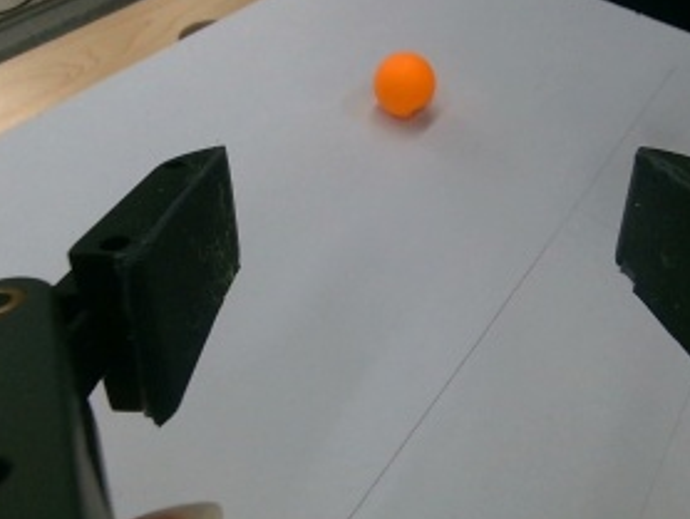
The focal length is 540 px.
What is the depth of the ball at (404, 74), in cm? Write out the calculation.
Actual span ≈ 4.3 cm
Edges: (404, 50), (404, 120)
Apparent span = 120 - 50 = 70 px
Depth = focal length * actual span / apparent span = 540 * 4.3 / 70 = 33.2 cm
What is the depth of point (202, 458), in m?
0.217
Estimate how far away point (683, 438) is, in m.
0.236
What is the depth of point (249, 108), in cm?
35.4
